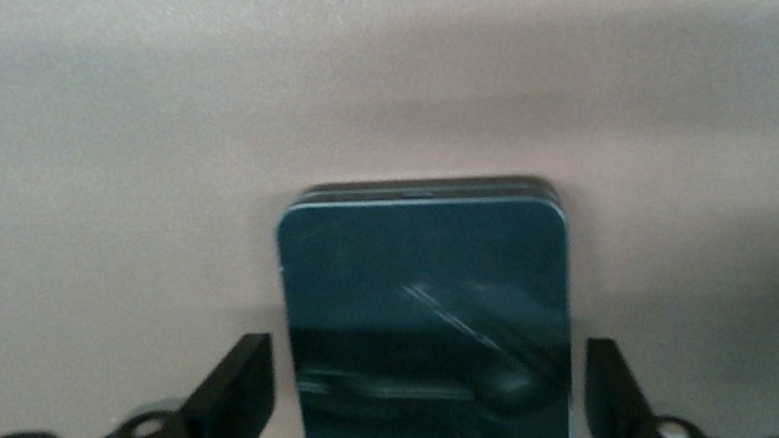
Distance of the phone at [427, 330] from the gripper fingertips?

Estimated at 25 millimetres.

